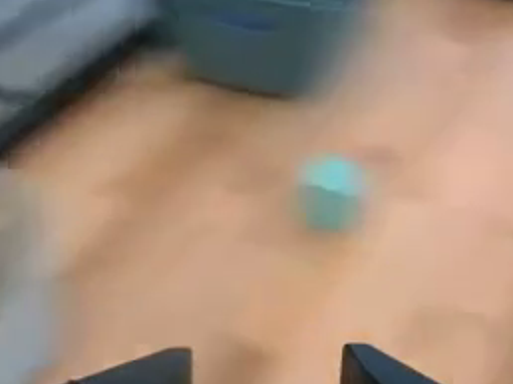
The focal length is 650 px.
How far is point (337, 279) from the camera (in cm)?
35.3
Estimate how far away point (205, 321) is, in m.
0.333
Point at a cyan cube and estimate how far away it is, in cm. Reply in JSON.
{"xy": [333, 188], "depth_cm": 36.0}
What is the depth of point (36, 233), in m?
0.265
